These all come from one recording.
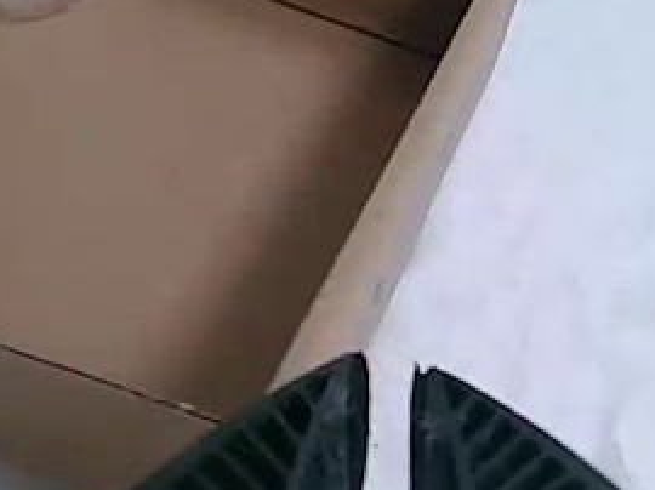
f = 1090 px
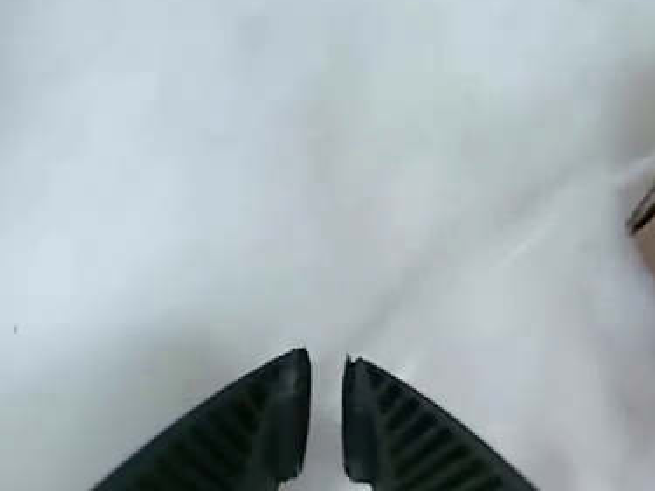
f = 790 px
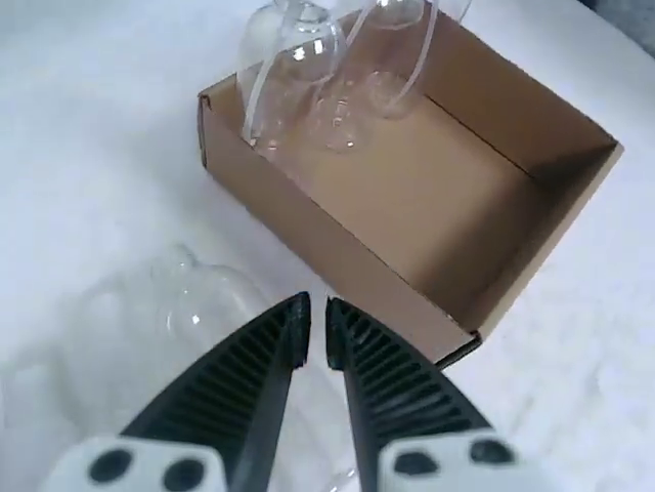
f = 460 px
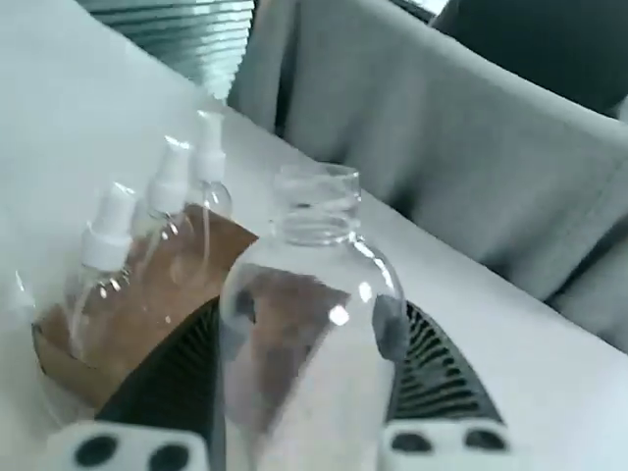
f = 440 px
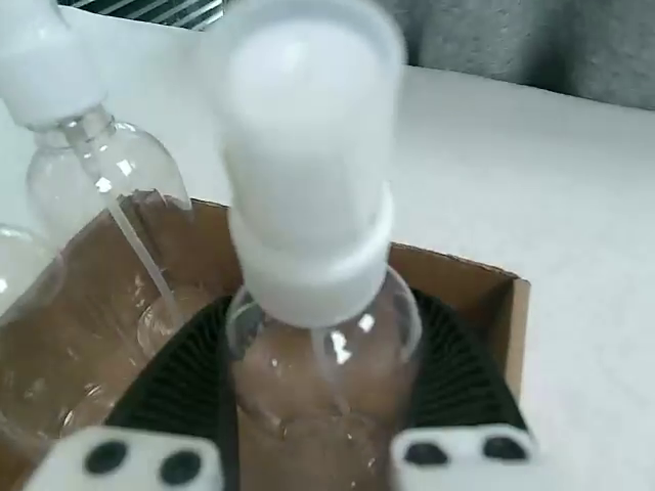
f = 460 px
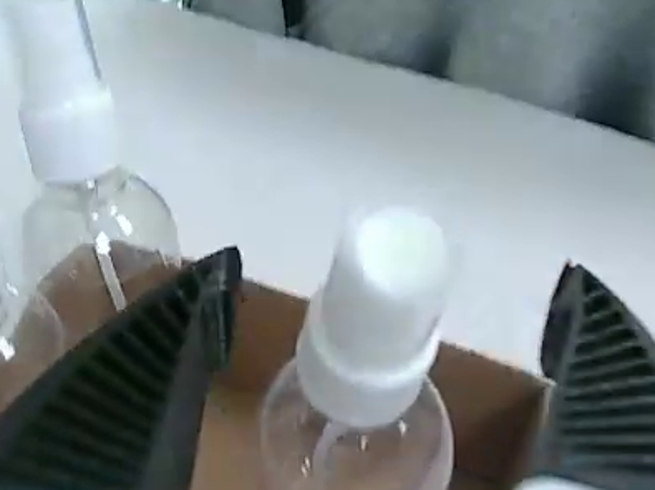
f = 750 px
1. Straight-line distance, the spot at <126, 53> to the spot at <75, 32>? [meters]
roughly 0.336 m
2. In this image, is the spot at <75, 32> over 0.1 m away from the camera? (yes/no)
yes
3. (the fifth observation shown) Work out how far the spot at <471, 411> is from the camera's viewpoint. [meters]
roughly 0.089 m
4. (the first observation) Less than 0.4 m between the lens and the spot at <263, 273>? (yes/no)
yes
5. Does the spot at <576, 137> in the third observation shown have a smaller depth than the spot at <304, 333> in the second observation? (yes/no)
no
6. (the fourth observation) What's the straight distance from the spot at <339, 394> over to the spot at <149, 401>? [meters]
roughly 0.040 m
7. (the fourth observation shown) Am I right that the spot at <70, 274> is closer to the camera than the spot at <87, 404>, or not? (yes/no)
no
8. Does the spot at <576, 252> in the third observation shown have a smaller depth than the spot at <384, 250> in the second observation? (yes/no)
no
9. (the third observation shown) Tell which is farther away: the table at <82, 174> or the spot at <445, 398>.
the table at <82, 174>
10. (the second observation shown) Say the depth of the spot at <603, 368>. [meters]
roughly 0.159 m
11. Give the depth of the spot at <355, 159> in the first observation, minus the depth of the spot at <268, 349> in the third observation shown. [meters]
0.165 m
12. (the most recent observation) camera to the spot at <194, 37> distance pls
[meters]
roughly 0.508 m
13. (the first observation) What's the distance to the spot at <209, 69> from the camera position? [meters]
roughly 0.291 m
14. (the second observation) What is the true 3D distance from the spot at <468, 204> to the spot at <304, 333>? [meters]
roughly 0.046 m
